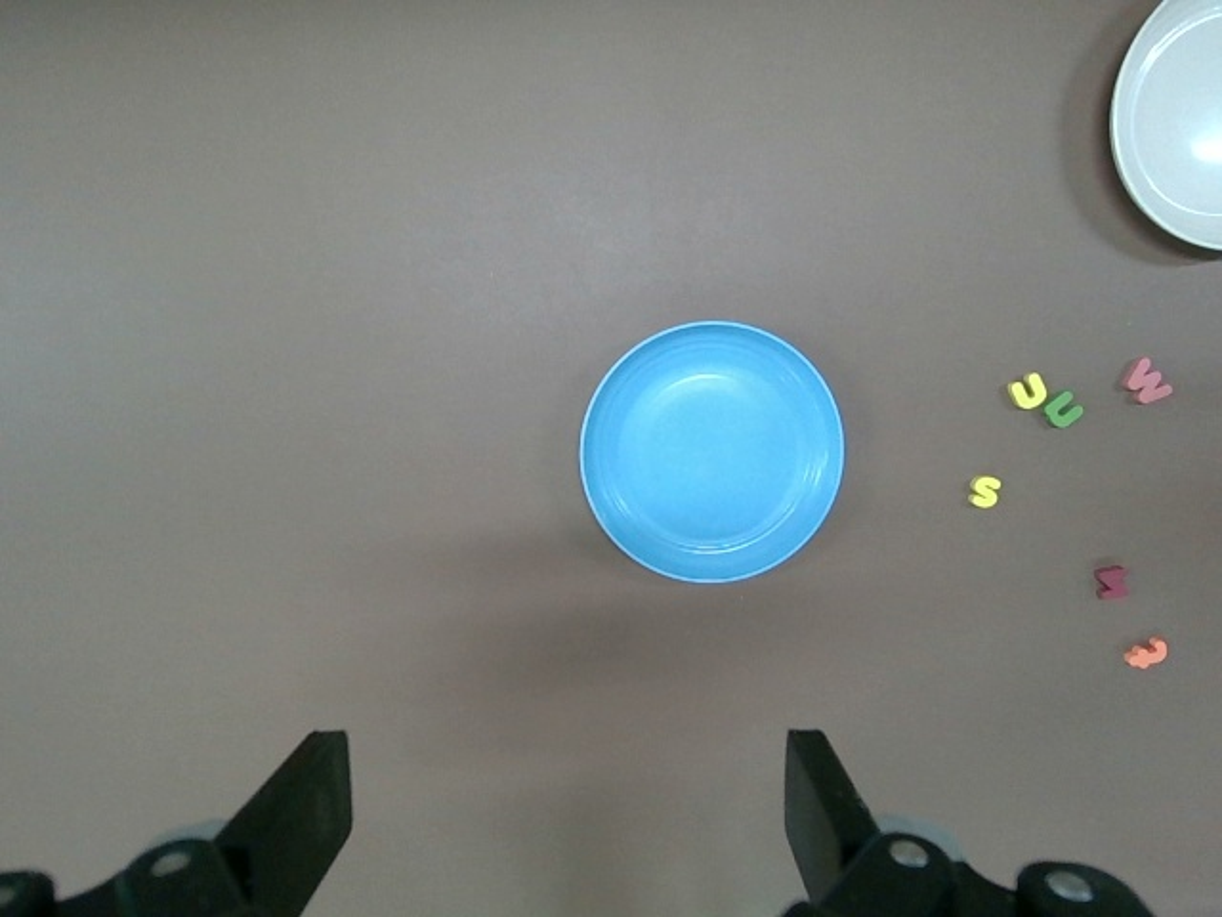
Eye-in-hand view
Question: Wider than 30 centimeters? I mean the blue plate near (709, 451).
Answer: no

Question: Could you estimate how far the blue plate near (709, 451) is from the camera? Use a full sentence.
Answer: The blue plate near (709, 451) sits 57.2 centimeters from the camera.

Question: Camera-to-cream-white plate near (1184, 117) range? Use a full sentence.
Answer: The distance from the camera to the cream-white plate near (1184, 117) is 52.7 centimeters.

